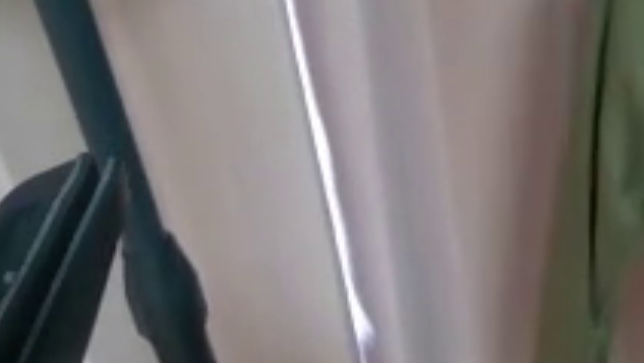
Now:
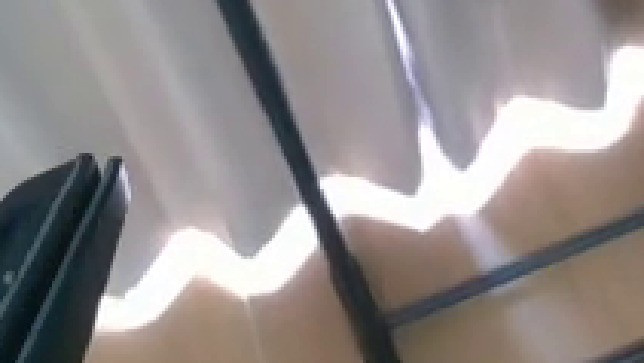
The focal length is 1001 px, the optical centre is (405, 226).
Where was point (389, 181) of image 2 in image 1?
out of view
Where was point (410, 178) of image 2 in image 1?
out of view
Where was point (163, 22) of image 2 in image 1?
out of view
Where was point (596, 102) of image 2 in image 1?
out of view
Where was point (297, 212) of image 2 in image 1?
out of view
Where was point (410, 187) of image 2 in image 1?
out of view
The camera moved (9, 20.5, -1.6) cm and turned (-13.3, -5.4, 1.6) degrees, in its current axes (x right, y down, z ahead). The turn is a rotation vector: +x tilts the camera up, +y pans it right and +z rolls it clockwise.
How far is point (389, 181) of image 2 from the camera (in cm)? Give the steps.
Same point in image 1: out of view, so can't triangulate
Depth by eye ≈ 123.6 cm
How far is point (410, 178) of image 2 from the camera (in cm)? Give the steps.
Same point in image 1: out of view, so can't triangulate
Depth by eye ≈ 123.0 cm
